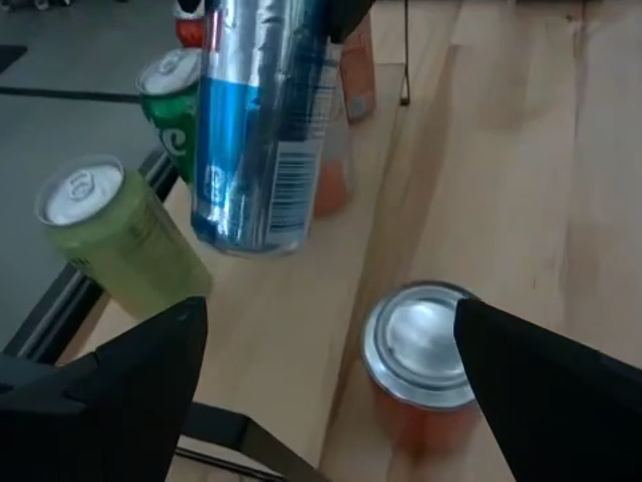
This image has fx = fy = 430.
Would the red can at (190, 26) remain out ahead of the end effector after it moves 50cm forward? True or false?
false
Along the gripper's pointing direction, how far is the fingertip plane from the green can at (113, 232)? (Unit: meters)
Around 0.135m to go.
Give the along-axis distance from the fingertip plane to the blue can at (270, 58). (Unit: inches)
Roughly 2.4in ahead of the tips.
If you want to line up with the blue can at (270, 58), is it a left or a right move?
Left, no doubt.
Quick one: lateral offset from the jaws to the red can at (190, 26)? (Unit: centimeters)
9.7cm left, more or less.
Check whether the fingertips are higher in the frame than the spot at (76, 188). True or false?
False.
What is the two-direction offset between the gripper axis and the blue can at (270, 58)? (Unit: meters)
The in-plane displacement from the gripper axis to the blue can at (270, 58) amounts to 0.019m left and 0.065m up.
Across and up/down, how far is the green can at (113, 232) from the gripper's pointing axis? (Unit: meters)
It's 0.114m left and 0.021m down in the gripper's frame.
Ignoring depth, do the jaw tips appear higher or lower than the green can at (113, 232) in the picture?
The jaw tips are lower in the picture.
